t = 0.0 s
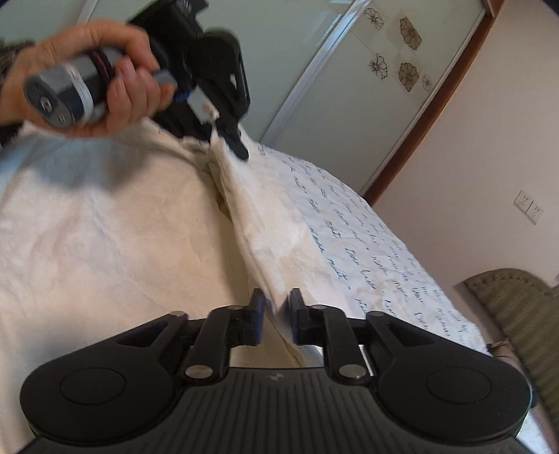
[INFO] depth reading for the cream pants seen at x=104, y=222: 19cm
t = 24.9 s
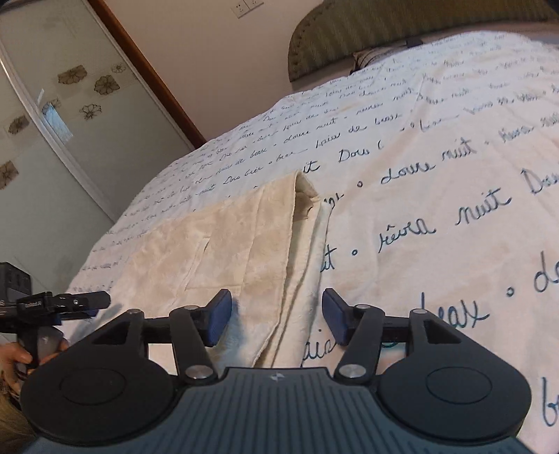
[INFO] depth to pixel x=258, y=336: 13cm
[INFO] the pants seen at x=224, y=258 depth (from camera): 18cm
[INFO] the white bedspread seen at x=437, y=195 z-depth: 16cm
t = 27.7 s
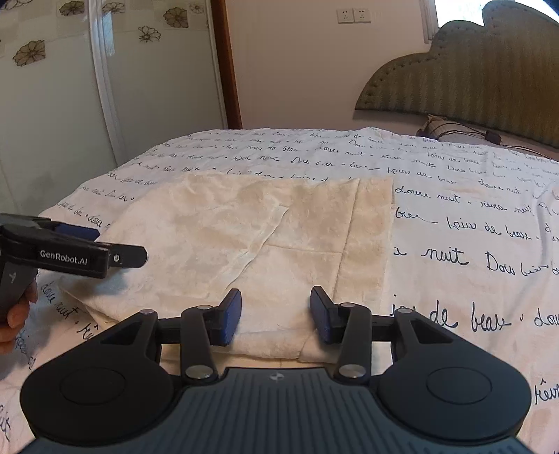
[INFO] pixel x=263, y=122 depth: 154cm
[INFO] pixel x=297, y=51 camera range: 120cm
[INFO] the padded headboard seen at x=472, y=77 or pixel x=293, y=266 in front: pixel x=293, y=266
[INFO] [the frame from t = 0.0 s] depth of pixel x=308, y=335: 9cm
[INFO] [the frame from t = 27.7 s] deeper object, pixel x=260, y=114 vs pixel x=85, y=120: pixel x=260, y=114
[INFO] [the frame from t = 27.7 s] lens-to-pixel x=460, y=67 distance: 85cm
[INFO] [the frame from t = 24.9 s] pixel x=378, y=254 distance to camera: 16cm
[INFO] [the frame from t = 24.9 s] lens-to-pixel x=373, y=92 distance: 37cm
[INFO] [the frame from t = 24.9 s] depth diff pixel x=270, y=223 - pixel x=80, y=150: -79cm
